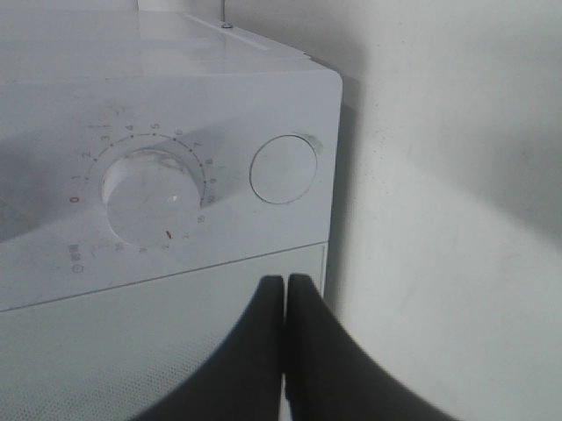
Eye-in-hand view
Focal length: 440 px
Prompt: What's the difference between how far point (117, 294) is and how far point (38, 203) is from the camera?
Response: Around 30 mm deeper.

Prompt: What is the direct line distance between point (429, 122) and the round button at (283, 169)?
Response: About 69 mm.

Prompt: Find the depth of the round button at (283, 169).
Response: The round button at (283, 169) sits about 210 mm away.

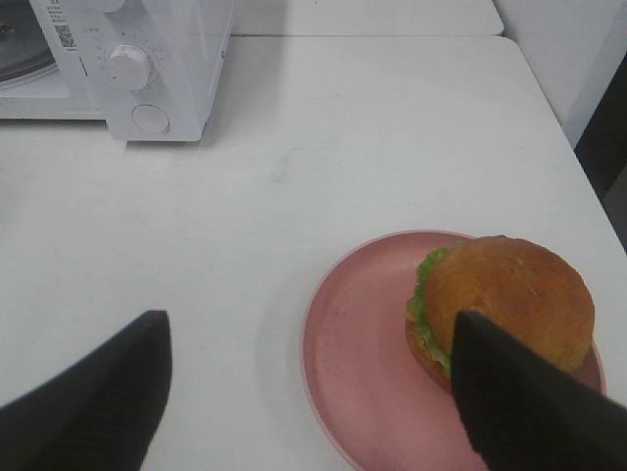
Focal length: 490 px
Prompt: What's the difference between how far point (141, 135) is and how far point (108, 287) is from the camera?
Response: Around 96 mm deeper.

Prompt: What is the direct line distance between the pink plate at (361, 343) and point (141, 135)?
Response: About 315 mm.

Prompt: Find the depth of the pink plate at (361, 343).
Response: The pink plate at (361, 343) sits about 374 mm away.

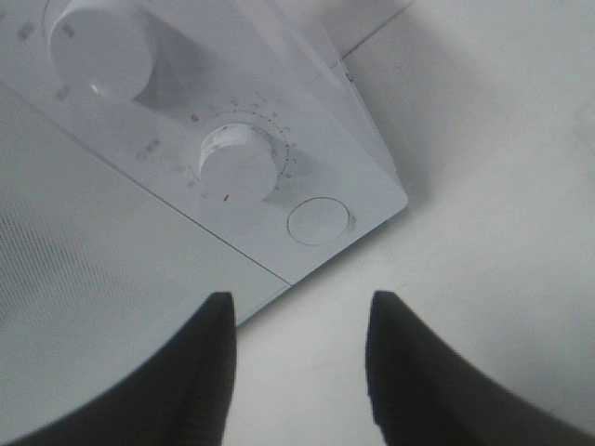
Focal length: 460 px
Prompt: What is the direct line distance between the round button at (318, 220) and point (188, 242)?
Response: About 74 mm.

Prompt: Find the depth of point (260, 115).
Response: Point (260, 115) sits about 216 mm away.

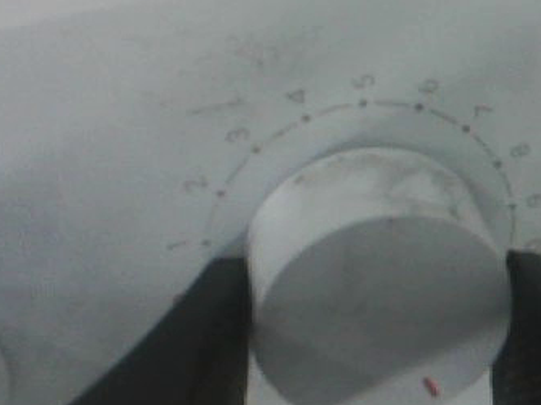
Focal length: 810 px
Prompt: What is the direct line distance between point (327, 357) and point (525, 400)?
Response: About 27 mm.

Prompt: Find the depth of point (404, 112).
Response: Point (404, 112) sits about 115 mm away.

